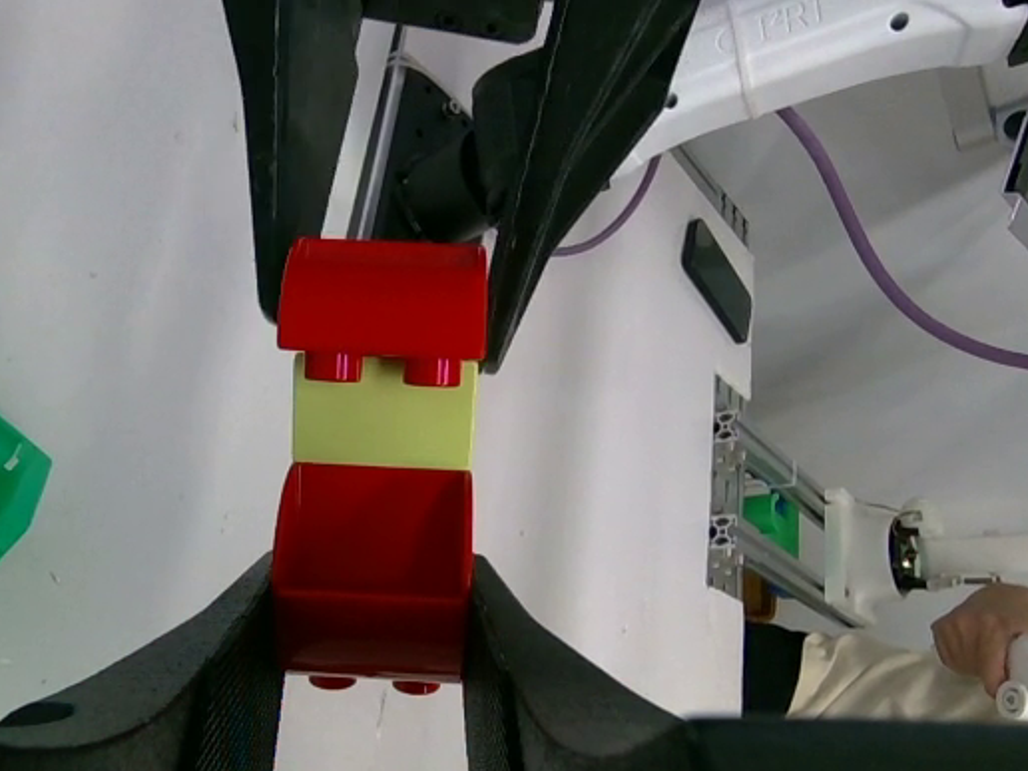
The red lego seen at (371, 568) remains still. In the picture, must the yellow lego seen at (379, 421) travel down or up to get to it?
down
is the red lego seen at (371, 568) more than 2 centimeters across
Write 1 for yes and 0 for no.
1
